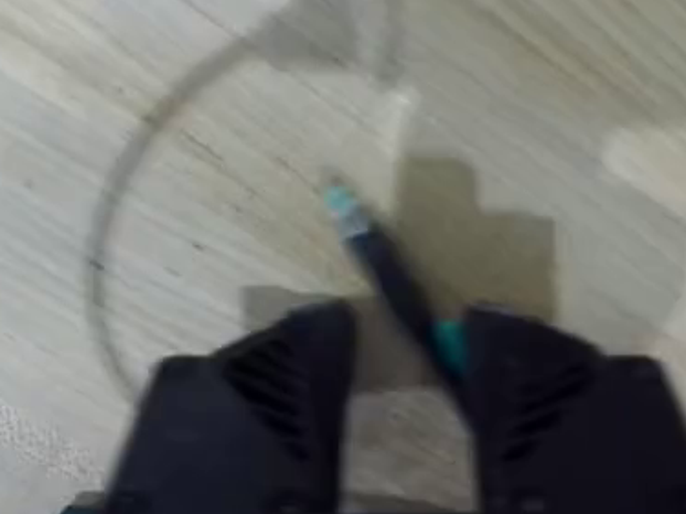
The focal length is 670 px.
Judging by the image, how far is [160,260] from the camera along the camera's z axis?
20.9 cm

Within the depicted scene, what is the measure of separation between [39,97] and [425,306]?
12.6 centimetres

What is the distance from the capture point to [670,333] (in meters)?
0.20

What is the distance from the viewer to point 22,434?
0.23m

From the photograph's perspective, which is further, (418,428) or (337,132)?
(418,428)

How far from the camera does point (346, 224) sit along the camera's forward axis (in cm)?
20.1

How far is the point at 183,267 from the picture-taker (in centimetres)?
20.9

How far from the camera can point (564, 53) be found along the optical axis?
18.6 centimetres

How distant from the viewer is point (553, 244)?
19.8 cm

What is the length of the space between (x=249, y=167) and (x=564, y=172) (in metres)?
0.09

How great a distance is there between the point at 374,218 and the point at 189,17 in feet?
0.25

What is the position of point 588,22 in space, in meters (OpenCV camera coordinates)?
(0.069, -0.066, 0.183)

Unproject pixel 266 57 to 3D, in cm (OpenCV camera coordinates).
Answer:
(-2.1, -5.6, 19.3)

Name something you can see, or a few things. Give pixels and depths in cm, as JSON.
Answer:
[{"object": "black pen", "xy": [396, 291], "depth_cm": 19.9}]

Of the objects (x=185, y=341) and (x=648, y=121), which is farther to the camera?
(x=185, y=341)

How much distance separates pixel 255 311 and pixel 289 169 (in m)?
0.05

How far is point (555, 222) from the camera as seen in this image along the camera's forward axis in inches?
7.75
